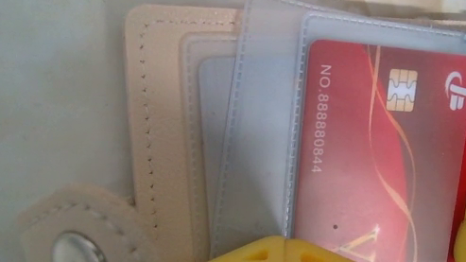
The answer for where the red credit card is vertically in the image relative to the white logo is down.
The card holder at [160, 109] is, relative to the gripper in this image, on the left.
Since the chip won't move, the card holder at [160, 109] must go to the right in the image to meet it.
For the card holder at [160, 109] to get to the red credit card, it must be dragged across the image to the right.
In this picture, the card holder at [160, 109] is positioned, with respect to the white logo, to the left.
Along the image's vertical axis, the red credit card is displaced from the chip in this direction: down.
